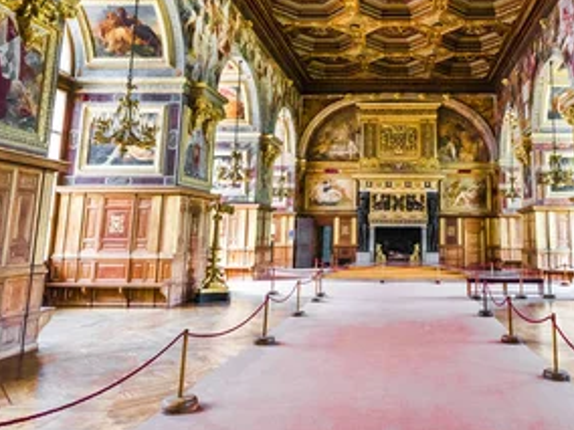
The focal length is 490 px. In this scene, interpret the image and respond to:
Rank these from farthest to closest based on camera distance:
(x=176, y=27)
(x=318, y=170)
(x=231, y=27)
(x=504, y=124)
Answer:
(x=318, y=170) > (x=504, y=124) > (x=231, y=27) > (x=176, y=27)

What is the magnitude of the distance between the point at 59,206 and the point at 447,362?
9.13 meters

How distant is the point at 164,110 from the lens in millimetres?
11411

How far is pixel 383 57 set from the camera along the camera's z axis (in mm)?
20412

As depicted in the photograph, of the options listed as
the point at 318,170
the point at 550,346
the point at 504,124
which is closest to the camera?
the point at 550,346

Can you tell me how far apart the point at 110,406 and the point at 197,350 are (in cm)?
225

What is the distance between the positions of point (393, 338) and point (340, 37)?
14.5 metres

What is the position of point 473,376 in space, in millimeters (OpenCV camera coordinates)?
(2054, 1735, 5256)

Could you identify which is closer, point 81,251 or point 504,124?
point 81,251

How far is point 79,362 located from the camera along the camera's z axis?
6751 mm

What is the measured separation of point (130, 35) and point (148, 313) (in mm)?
5797

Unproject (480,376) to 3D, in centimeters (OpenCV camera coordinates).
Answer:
(212, 174, 524)

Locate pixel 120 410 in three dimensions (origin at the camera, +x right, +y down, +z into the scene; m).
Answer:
(-1.32, 1.61, 4.80)

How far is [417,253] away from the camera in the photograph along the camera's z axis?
24.1 m

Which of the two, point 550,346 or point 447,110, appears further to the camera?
point 447,110

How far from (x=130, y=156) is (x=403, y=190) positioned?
591 inches

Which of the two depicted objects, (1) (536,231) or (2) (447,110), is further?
(2) (447,110)

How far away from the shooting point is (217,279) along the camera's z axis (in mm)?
12602

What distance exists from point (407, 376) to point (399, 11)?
14392mm

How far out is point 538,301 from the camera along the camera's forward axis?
439 inches

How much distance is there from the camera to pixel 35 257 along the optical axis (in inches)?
299

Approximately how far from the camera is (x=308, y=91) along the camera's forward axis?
24.2 m

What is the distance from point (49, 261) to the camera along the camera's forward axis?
1189 centimetres
